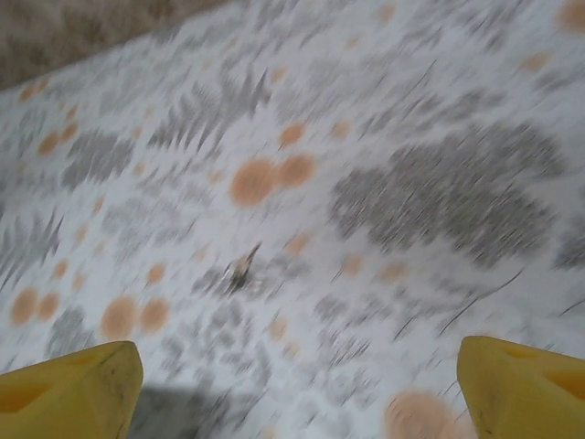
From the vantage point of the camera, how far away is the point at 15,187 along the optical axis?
0.489m

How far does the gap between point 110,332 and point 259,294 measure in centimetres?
15.2

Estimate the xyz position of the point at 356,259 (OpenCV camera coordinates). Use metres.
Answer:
(0.043, 0.028, 0.251)

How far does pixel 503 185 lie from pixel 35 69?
78.2 cm

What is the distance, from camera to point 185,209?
33.8 cm

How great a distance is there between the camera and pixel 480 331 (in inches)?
8.02

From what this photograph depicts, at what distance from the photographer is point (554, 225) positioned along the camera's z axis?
0.209 metres

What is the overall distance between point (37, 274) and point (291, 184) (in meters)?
0.312

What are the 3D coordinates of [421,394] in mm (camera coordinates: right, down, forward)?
(73, 101, 204)

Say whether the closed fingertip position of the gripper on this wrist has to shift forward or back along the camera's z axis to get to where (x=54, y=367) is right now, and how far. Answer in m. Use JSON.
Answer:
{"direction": "back", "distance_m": 0.018}

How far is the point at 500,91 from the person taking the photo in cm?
25.6

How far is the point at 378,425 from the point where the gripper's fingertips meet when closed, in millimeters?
149

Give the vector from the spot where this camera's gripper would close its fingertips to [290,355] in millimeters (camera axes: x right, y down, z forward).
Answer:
(-5, 57, 150)

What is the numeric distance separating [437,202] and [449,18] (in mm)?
172

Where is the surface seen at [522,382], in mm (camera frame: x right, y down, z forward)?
(45, 32, 69)

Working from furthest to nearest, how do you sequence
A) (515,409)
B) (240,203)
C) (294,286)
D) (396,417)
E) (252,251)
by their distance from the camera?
(240,203), (252,251), (294,286), (396,417), (515,409)

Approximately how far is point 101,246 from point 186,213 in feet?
0.356

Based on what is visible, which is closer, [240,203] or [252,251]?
[252,251]

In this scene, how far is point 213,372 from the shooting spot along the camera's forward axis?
0.859 feet

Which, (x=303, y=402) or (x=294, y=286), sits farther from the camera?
(x=294, y=286)

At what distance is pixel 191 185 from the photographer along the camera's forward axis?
348mm

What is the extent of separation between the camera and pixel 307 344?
0.242 meters

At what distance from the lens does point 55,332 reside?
0.346 metres

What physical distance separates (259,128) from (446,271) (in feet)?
0.693

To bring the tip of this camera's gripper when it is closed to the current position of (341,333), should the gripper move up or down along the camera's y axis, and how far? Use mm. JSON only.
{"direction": "down", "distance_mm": 40}

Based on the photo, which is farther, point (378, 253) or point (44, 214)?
point (44, 214)

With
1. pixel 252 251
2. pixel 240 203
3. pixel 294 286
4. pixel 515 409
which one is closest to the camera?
pixel 515 409
